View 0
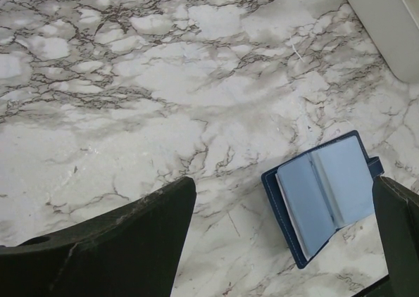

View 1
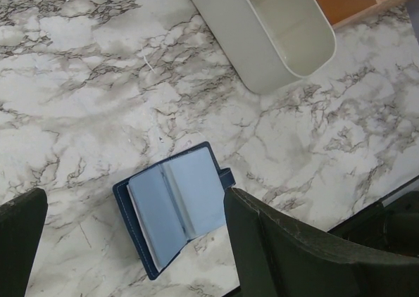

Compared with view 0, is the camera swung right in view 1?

yes

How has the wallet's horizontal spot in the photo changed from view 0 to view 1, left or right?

left

